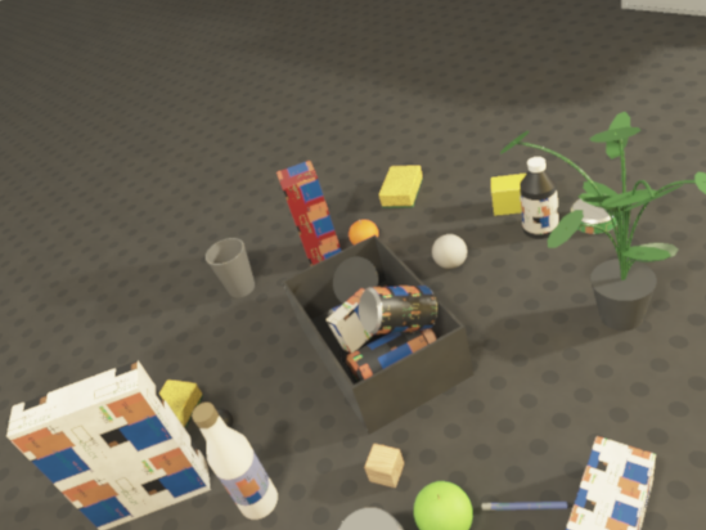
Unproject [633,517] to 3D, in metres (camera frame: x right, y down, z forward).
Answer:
(0.334, 0.301, 0.787)

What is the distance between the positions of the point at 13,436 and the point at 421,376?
0.59 meters

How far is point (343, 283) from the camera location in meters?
1.16

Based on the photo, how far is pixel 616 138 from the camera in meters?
0.87

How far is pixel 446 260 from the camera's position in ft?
4.07

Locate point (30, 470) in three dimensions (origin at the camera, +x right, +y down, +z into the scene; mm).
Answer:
(-582, 370, 1142)

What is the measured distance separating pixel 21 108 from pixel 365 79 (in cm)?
151.5

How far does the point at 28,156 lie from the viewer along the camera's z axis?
2.19m

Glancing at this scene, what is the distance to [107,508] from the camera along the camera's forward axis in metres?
0.99

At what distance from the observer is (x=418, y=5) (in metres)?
2.36

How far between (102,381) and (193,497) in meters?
0.27

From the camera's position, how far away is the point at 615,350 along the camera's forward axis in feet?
3.45

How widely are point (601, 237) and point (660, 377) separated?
33.7 centimetres

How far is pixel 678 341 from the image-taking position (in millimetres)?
1039

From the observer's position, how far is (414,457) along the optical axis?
3.250ft

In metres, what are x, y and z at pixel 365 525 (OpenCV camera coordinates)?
(0.015, 0.324, 0.809)
